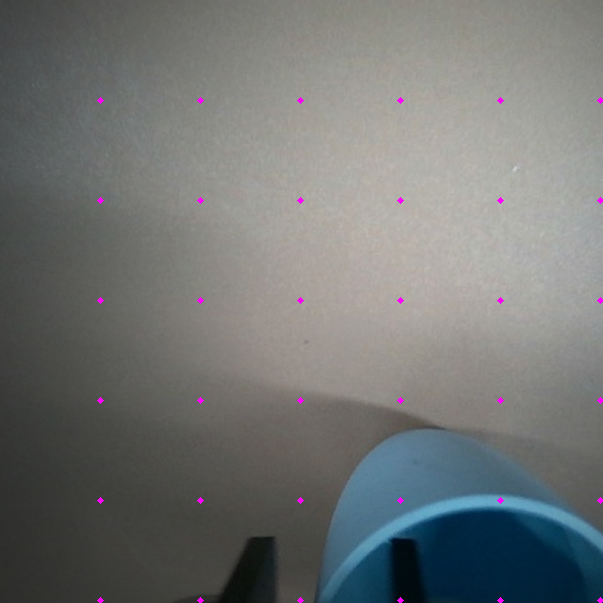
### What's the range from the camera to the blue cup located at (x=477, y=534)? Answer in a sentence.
It's about 22.4 cm away.

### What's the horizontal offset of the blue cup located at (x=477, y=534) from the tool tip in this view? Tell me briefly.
Approximately 5.2 cm to the right.

